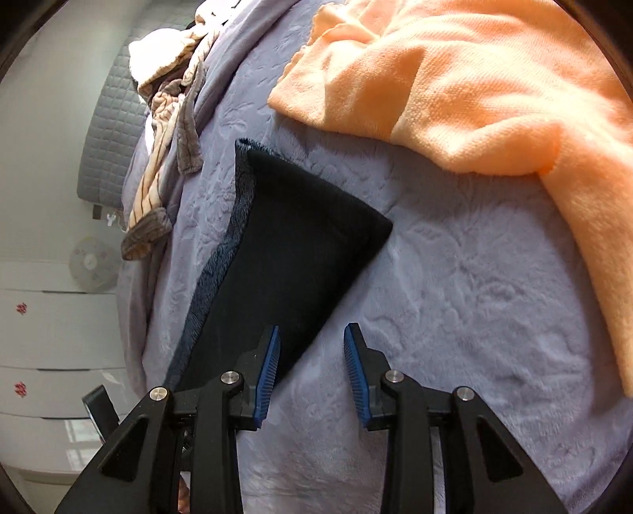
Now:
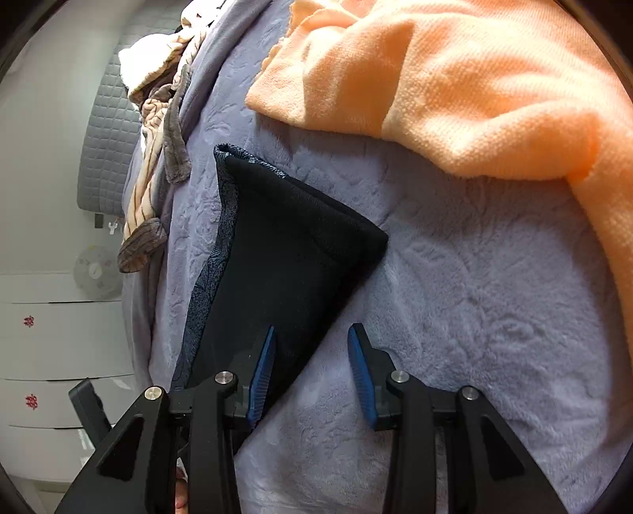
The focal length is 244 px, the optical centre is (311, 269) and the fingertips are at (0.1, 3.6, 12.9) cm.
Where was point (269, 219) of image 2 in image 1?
[286, 208]
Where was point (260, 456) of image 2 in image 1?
[259, 438]
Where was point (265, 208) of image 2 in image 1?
[283, 199]
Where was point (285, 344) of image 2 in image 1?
[294, 321]
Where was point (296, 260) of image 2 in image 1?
[310, 244]
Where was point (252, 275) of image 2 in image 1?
[266, 259]
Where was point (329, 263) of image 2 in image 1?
[340, 245]
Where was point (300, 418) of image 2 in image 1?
[303, 393]
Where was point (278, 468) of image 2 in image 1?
[277, 449]
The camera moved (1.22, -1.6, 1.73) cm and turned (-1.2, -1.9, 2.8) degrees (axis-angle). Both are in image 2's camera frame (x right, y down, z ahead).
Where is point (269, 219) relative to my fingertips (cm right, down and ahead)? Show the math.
In image 1: (286, 208)
Lens distortion: small
Corrected for the turn = (286, 208) rotated by (1.2, 1.9, -2.8) degrees = (291, 204)
Disparity in x = 291 - 269 = 22 px
Pixels from centre = 291 - 311 = -20 px
Depth = (focal length × move right - pixels from centre × move ahead) / disparity = (244 × 1.22 - (-20) × 1.73) / 22 = (297.68 - (-34.6)) / 22 = 332.28 / 22 = 15.1 cm
Right of the camera = (x - centre x) × depth / focal length = (269 - 311) × 15.1 / 244 = -2.6 cm
Down from the camera = (y - centre y) × depth / focal length = (219 - 269) × 15.1 / 244 = -3.1 cm
From the fingertips = (right, down, depth) - fingertips = (-2.6, -3.1, 15.1) - (0.1, 3.6, 12.9) = (-2.7, -6.7, 2.2) cm
Between the fingers? no
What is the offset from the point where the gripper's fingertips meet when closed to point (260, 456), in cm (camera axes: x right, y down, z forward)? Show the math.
In image 1: (259, 438)
Lens distortion: too large to triangulate
Depth by eye ≈ 17.3 cm
Right of the camera ≈ -4.7 cm
Down from the camera ≈ 17.5 cm
From the fingertips = (right, down, depth) - fingertips = (-4.7, 17.5, 17.3) - (0.1, 3.6, 12.9) = (-4.8, 13.9, 4.4) cm
Between the fingers? no
